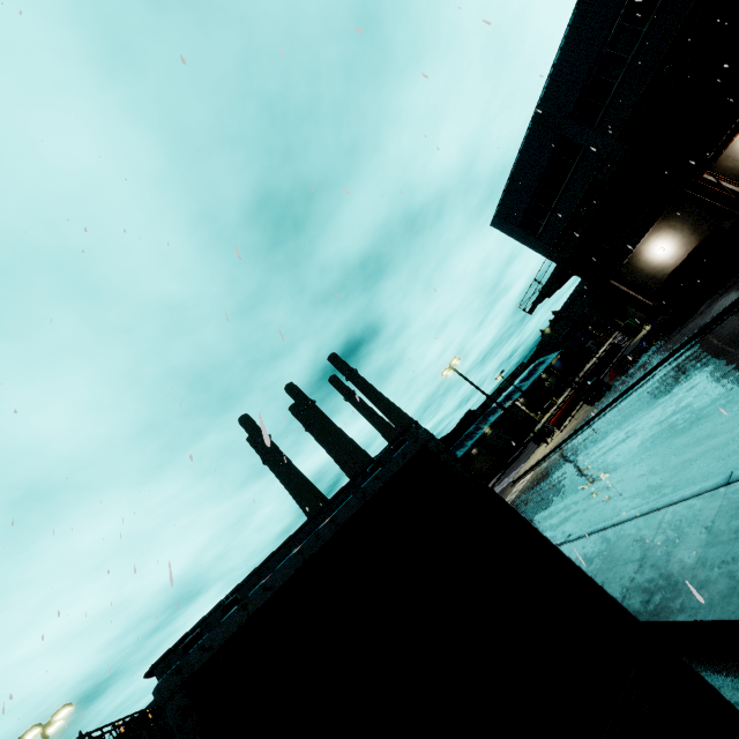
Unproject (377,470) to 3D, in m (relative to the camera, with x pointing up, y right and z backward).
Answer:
(-0.87, 0.06, -3.18)

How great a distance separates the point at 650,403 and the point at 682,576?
11.3 metres

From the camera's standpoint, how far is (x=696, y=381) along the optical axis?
38.0ft

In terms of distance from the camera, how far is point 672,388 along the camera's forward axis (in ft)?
43.4

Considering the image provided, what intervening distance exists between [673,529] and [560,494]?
10.1 meters

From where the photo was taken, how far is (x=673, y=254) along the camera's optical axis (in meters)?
23.9

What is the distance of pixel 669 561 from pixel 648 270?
26.5 m

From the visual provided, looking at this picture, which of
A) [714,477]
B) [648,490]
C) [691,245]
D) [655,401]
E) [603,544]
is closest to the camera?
[714,477]

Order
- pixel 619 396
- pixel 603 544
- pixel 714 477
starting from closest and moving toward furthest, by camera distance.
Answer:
pixel 714 477
pixel 603 544
pixel 619 396

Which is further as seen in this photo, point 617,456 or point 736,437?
point 617,456

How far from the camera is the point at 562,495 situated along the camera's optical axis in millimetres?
14945

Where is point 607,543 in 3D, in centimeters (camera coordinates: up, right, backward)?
(-364, 500, -775)

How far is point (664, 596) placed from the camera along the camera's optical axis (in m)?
5.11

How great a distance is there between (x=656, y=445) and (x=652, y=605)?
6826mm

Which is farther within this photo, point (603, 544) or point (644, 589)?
point (603, 544)

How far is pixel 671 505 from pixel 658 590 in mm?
2091

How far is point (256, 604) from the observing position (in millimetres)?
2562

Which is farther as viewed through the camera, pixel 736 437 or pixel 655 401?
pixel 655 401

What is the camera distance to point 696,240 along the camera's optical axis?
22641 millimetres

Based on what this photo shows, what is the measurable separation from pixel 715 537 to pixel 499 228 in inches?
1206

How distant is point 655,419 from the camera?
40.1 feet

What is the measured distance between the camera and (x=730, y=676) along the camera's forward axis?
4.09 m

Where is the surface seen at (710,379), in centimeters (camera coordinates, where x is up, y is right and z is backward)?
(-28, 989, -1071)
